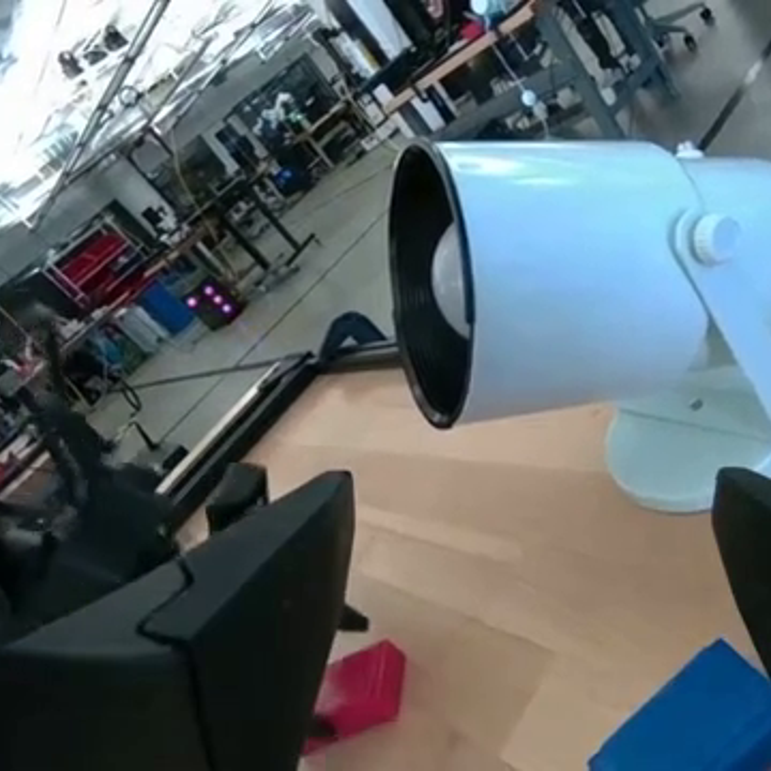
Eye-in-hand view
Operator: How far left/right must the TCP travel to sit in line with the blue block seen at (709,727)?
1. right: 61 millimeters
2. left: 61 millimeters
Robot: 1.
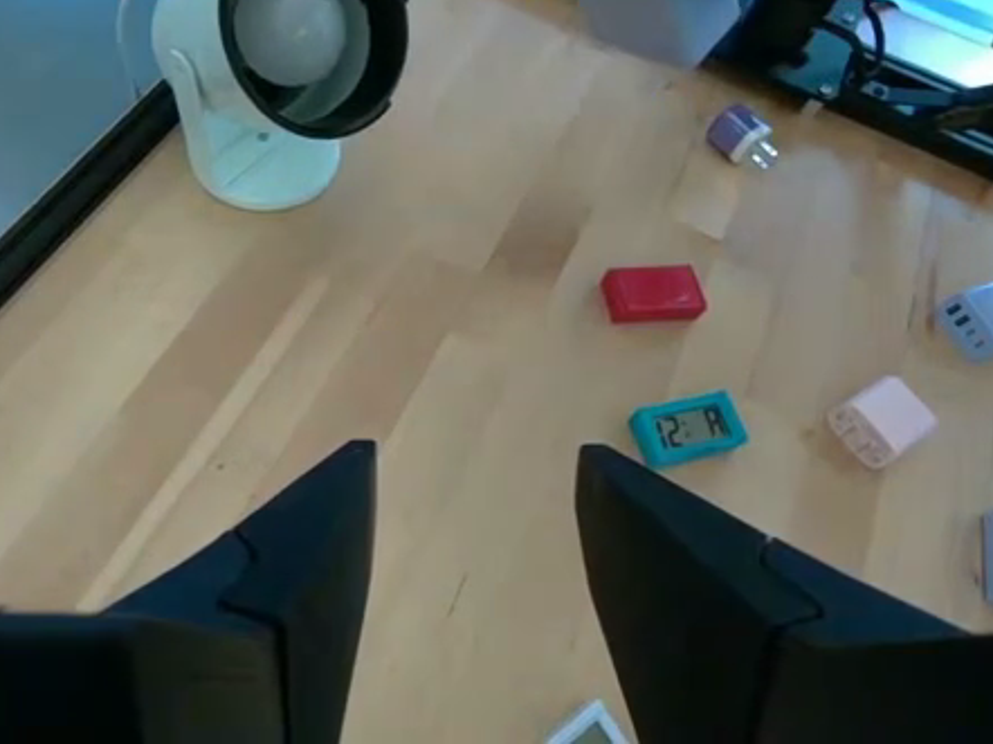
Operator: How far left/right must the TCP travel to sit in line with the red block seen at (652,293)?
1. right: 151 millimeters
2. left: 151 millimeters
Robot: 1.
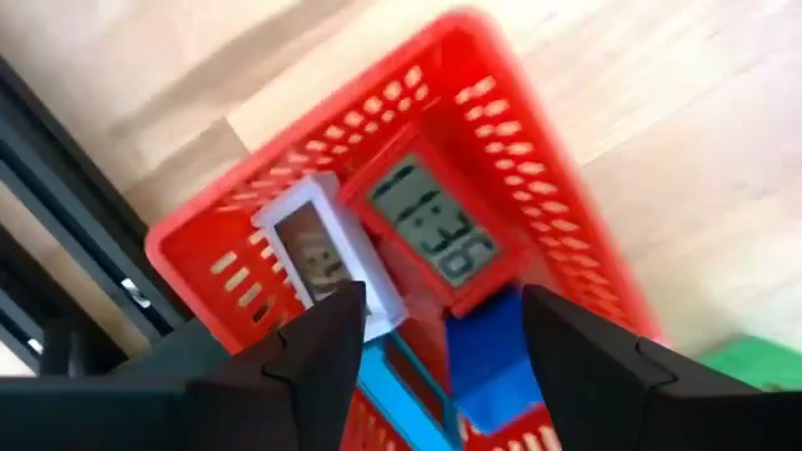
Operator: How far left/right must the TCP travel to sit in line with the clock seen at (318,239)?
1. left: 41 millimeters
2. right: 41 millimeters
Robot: 1.
